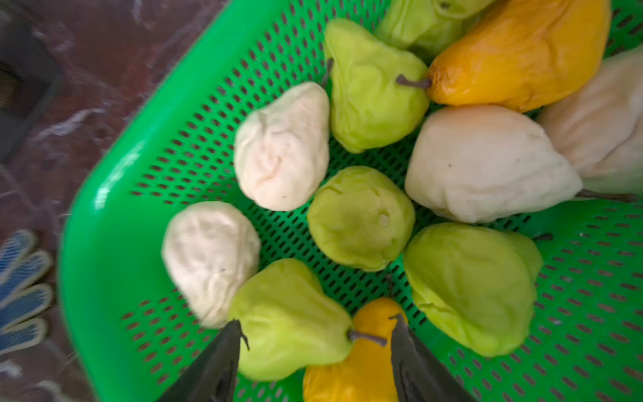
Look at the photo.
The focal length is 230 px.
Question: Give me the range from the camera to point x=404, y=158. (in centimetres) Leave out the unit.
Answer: 19.3

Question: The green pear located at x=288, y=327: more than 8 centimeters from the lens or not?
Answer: Yes

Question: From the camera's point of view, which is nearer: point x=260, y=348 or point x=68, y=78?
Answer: point x=260, y=348

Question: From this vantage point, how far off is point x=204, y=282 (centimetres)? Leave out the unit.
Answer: 15.1

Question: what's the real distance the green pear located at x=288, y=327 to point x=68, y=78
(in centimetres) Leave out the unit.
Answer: 41.8

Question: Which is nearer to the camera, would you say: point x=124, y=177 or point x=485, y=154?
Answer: point x=485, y=154

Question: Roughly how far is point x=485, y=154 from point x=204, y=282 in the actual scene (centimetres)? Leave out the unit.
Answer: 18.4

